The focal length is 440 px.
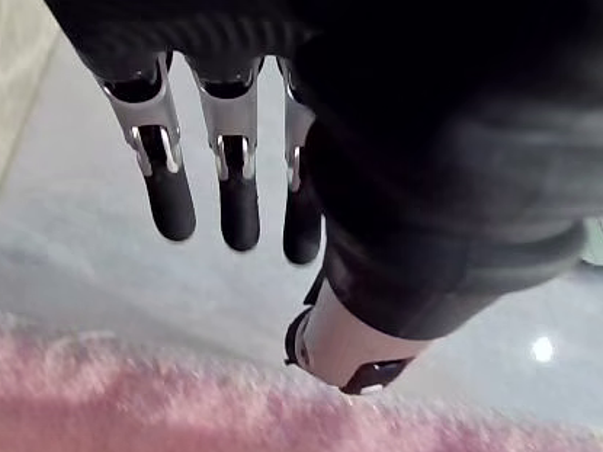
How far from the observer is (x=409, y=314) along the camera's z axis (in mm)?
83

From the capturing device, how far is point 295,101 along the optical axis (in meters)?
0.103

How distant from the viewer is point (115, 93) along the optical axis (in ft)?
0.337

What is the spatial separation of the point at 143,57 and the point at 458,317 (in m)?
0.079

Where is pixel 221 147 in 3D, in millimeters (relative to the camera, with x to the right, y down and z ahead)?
(-25, -24, 138)

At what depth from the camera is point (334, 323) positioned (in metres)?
0.097

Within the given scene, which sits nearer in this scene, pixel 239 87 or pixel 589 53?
pixel 589 53

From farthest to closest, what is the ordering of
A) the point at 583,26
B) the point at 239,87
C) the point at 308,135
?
the point at 239,87 > the point at 308,135 > the point at 583,26

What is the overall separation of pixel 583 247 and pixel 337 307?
0.046 m

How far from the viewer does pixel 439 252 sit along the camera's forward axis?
74 millimetres

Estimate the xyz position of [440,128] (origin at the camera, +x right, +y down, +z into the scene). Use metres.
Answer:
(0.020, -0.014, 0.063)

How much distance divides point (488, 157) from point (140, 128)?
0.299 feet

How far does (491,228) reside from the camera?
73 mm

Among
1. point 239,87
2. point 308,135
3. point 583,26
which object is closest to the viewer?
point 583,26

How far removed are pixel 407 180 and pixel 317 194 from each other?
0.059 ft

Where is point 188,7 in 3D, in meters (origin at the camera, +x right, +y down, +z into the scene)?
(-0.019, -0.036, 0.074)

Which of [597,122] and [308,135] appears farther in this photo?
[308,135]

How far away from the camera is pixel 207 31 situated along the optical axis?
79 mm

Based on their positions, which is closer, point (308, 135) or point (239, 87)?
point (308, 135)

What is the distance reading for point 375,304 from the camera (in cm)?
8.4

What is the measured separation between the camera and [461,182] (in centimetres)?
6.8
